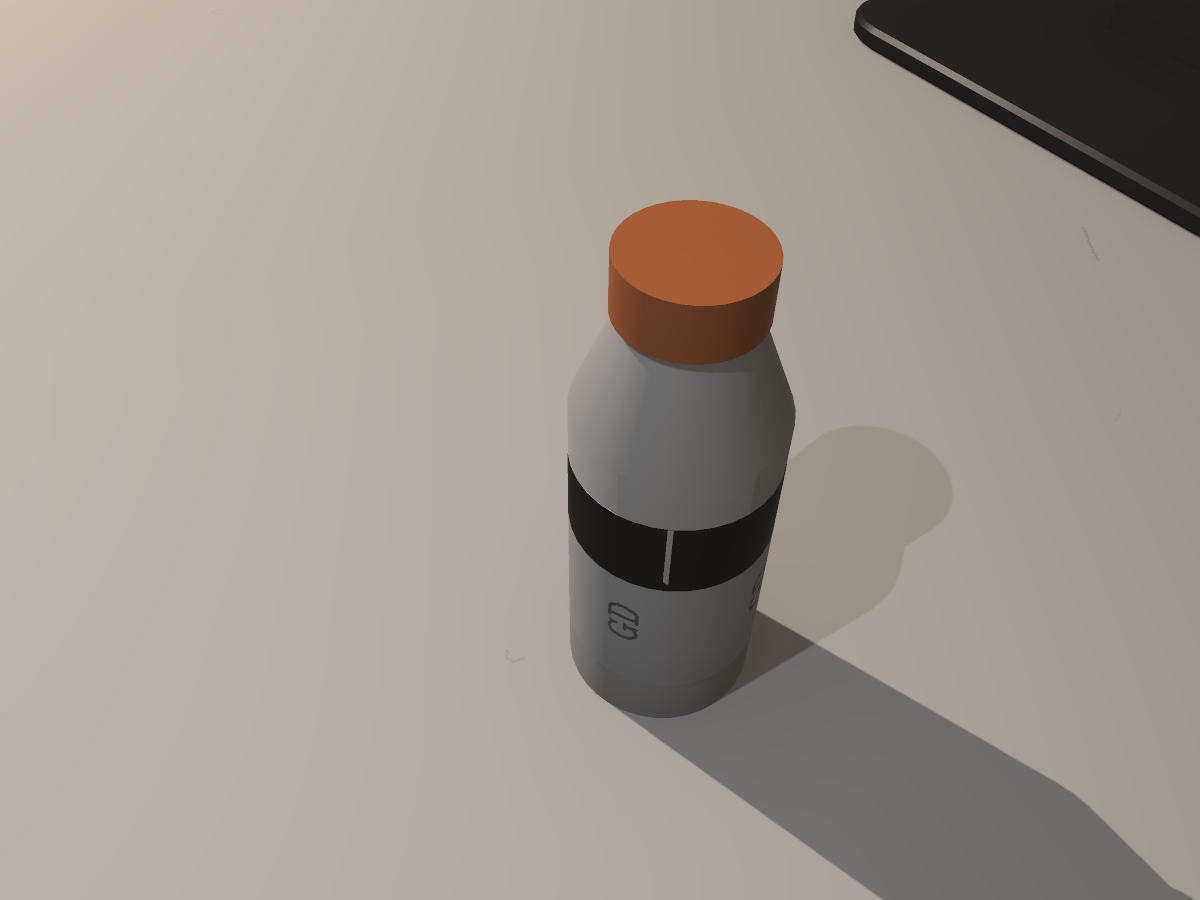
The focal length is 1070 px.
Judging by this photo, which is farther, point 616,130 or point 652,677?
point 616,130

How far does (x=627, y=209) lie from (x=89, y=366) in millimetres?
193

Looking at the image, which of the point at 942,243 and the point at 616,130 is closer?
the point at 942,243

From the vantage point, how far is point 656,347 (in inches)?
7.23

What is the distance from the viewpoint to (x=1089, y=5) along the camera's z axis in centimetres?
50.1

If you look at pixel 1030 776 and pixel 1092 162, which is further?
pixel 1092 162

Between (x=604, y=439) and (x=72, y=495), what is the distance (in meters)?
0.18

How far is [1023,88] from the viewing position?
1.468 feet

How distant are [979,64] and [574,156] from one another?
0.18 metres

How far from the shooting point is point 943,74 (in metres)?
0.46

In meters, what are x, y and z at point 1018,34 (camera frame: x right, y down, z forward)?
(0.187, -0.186, 0.480)

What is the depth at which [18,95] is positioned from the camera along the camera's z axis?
452 mm

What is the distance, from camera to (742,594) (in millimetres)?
231

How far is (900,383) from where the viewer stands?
340 millimetres

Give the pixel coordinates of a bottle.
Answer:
(676, 458)

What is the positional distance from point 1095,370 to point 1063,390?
0.053 ft

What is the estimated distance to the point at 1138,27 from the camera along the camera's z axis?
0.47 metres

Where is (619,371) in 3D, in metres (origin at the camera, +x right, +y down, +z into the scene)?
(0.004, -0.014, 0.193)
